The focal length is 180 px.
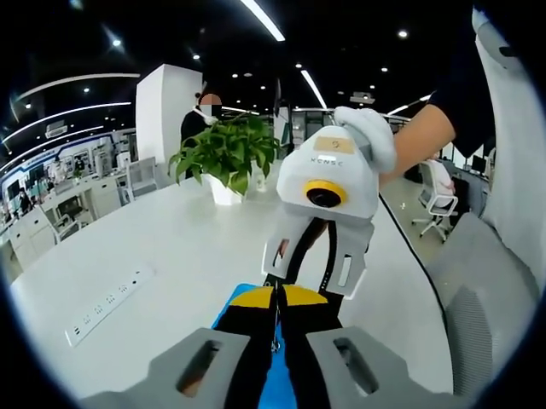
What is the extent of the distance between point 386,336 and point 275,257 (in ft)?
0.71

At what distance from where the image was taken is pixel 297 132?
17.448 feet

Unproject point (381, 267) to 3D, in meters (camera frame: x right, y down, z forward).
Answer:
(0.222, 0.130, 0.317)

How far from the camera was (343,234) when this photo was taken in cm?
14.0

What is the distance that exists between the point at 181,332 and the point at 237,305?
214 mm

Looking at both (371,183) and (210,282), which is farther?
(210,282)

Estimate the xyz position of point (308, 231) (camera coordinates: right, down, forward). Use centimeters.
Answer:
(2.8, 2.2, 15.3)

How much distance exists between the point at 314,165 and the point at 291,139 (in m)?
1.93

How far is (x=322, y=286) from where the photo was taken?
0.429 feet

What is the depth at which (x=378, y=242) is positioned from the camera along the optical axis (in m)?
0.40

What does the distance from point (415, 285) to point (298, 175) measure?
346 millimetres

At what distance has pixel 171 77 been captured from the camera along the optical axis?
210.5 centimetres

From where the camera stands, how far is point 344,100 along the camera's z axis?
15.341 feet

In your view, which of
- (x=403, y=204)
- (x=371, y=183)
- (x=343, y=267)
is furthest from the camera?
(x=403, y=204)

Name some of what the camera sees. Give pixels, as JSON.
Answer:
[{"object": "tweezers", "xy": [275, 328]}]

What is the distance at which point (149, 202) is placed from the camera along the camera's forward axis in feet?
2.39

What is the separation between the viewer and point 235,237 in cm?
45.5

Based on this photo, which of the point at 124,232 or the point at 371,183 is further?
the point at 124,232
